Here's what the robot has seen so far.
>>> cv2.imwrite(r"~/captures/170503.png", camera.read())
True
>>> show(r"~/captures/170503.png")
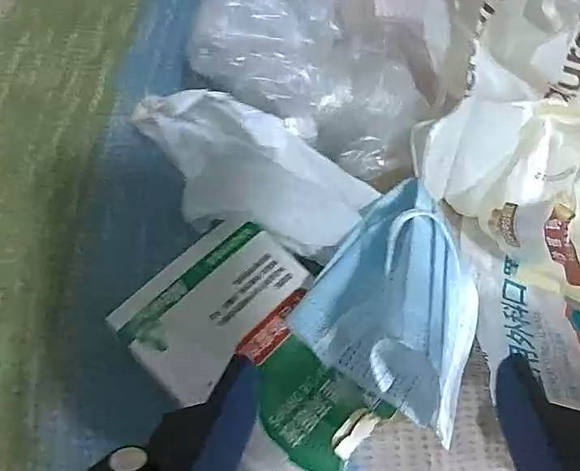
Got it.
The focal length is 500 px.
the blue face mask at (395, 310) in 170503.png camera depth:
146 mm
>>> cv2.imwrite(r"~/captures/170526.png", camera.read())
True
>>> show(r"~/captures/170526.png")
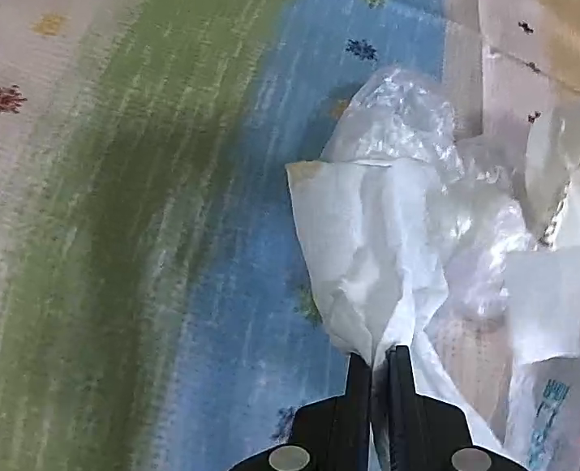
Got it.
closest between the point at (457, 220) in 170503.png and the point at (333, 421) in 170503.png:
the point at (333, 421) in 170503.png
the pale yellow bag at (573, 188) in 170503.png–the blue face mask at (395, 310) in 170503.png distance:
103 mm
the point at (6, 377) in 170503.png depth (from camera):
170 mm
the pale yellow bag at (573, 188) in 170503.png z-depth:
183 mm
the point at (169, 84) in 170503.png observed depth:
250 mm
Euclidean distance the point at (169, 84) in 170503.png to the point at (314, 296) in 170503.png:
148 mm
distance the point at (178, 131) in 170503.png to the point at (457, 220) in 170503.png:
146 mm
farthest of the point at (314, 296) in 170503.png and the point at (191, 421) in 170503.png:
the point at (314, 296) in 170503.png
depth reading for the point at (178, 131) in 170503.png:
183 mm
